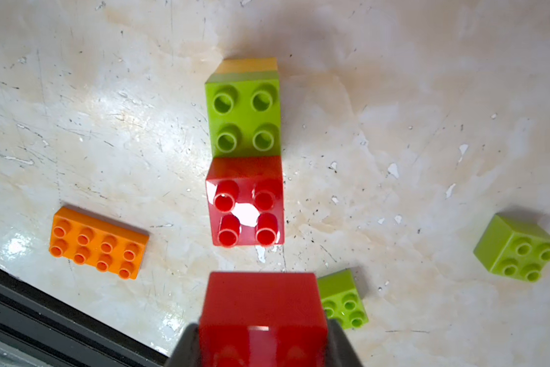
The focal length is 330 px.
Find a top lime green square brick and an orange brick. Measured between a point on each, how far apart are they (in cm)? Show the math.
Top lime green square brick: at (242, 88), depth ≈ 14.1 cm
Orange brick: at (88, 240), depth ≈ 22.3 cm
Difference in the image plane ≈ 13.5 cm
Depth difference = 22.3 - 14.1 = 8.2 cm
Total distance = √(difference in the image plane² + depth difference²) = √(13.5² + 8.2²) = 15.8 cm
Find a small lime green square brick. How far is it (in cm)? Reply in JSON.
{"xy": [513, 250], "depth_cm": 20.8}
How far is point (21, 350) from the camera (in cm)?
28.2
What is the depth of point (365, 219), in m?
0.23
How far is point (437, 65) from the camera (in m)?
0.19
